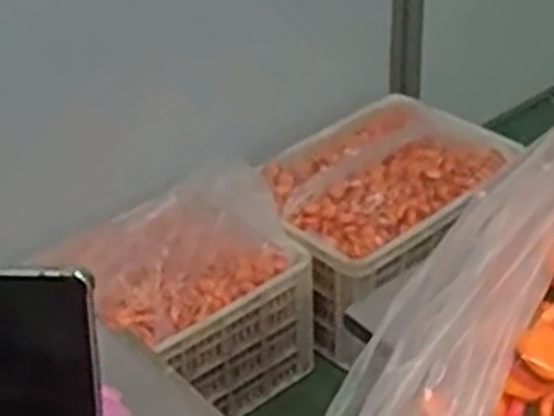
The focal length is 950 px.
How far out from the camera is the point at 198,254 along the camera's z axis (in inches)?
60.37

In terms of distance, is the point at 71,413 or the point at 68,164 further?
the point at 68,164

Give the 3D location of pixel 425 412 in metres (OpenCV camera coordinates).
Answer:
(0.077, 0.106, 0.490)

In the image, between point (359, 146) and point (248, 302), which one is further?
point (359, 146)

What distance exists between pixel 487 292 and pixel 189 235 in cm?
106.8

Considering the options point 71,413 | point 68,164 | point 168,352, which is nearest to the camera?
point 71,413

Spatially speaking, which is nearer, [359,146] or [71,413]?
[71,413]

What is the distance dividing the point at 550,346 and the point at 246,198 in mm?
1187

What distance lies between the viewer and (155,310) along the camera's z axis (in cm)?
147.9

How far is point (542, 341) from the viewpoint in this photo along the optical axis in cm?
47.5

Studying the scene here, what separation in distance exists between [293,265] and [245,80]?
21.02 inches

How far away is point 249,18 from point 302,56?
0.159 meters

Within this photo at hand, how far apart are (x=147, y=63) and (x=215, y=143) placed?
10.36 inches

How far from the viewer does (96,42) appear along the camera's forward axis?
65.98 inches

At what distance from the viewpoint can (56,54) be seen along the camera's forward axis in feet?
5.281

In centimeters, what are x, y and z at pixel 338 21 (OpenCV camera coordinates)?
(12.4, -37.7, 200.5)

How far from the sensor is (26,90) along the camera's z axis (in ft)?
5.296

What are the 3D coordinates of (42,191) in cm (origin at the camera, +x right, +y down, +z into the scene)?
(-44.2, -3.1, 178.6)

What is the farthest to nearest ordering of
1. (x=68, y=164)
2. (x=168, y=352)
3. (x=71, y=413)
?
1. (x=68, y=164)
2. (x=168, y=352)
3. (x=71, y=413)

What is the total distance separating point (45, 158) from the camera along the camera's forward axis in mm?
1736

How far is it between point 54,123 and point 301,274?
528mm

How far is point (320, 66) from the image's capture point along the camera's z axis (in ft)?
6.673

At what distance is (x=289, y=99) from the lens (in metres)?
2.048
